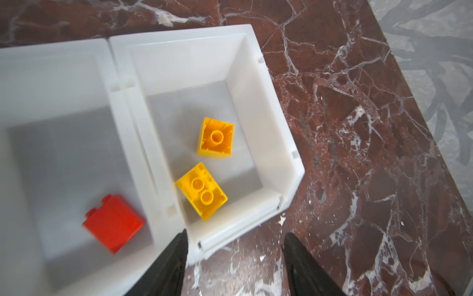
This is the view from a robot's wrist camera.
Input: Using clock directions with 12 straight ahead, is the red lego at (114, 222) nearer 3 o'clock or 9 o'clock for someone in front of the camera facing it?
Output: 3 o'clock
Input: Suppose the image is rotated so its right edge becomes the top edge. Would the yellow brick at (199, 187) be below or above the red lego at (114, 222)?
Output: above
